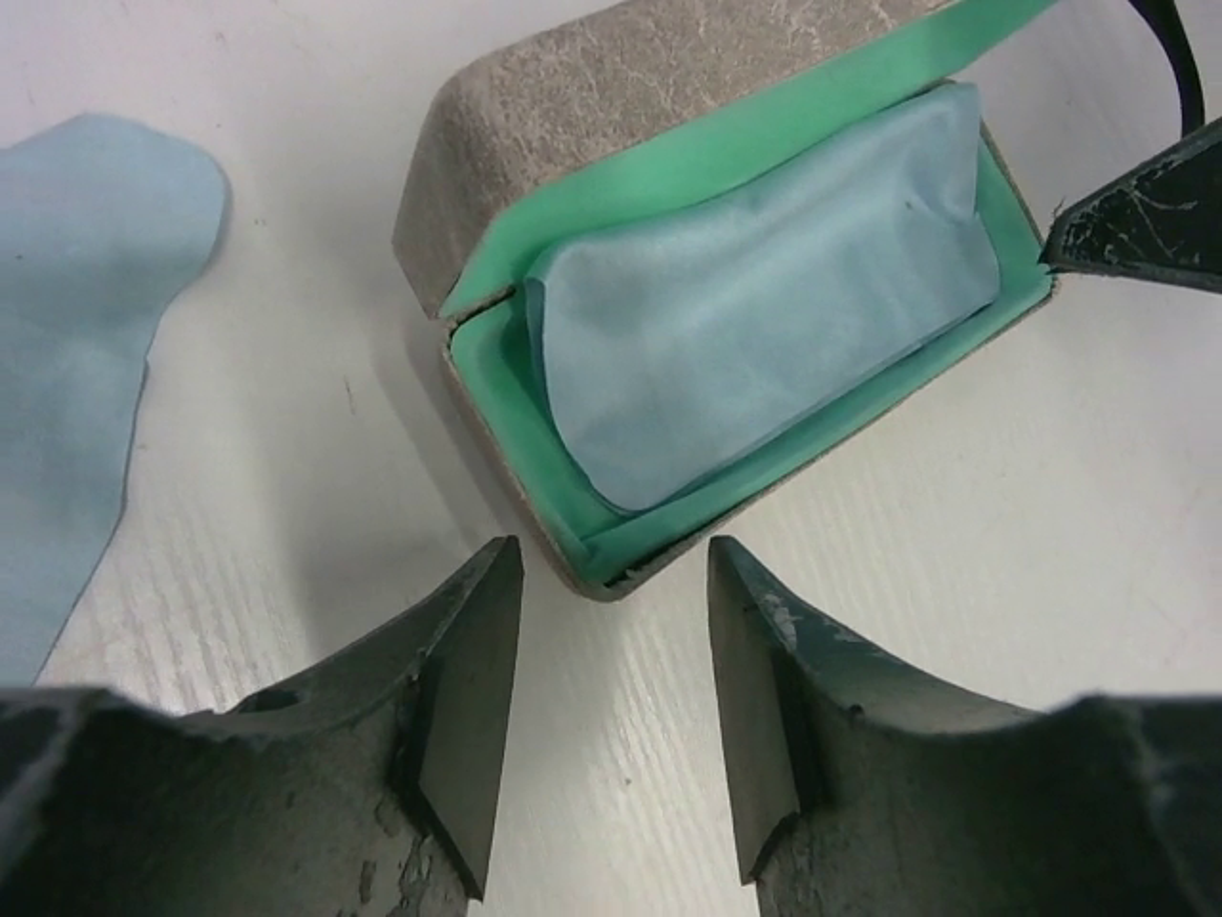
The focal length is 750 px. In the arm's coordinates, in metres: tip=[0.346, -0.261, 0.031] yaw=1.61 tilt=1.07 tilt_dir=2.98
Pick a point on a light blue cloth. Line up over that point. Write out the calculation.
Light blue cloth: pixel (694, 329)
Spot straight below the gripper: (598, 554)
Gap right in the picture ≈ 0.026 m
Gap up in the picture ≈ 0.054 m
Picture right, in the arm's axes = (cos(yaw), sin(yaw)) = (cos(1.61), sin(1.61)) = (-0.039, 0.999)
Picture up, in the arm's axes = (-sin(yaw), cos(yaw)) = (-0.999, -0.039)
Move = gap right × picture right + gap up × picture up = 0.026 × (-0.039, 0.999) + 0.054 × (-0.999, -0.039) = (-0.055, 0.024) m
New position = tip + move = (0.346, -0.261) + (-0.055, 0.024) = (0.291, -0.237) m
Distance to move = √((-0.055)² + 0.024²) = 0.060 m
Lined up before the move (within 0.02 m)? 0.060 ≥ 0.02, so no
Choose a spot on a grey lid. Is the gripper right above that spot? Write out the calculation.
Grey lid: pixel (554, 104)
Spot straight below the gripper: (598, 554)
Gap right in the picture ≈ -0.030 m
Gap up in the picture ≈ 0.049 m
Picture right, in the arm's axes = (cos(yaw), sin(yaw)) = (cos(1.61), sin(1.61)) = (-0.039, 0.999)
Picture up, in the arm's axes = (-sin(yaw), cos(yaw)) = (-0.999, -0.039)
Move = gap right × picture right + gap up × picture up = -0.030 × (-0.039, 0.999) + 0.049 × (-0.999, -0.039) = (-0.048, -0.032) m
New position = tip + move = (0.346, -0.261) + (-0.048, -0.032) = (0.298, -0.293) m
Distance to move = √((-0.048)² + (-0.032)²) = 0.058 m
Lined up (within 0.02 m)? 0.058 ≥ 0.02, so no
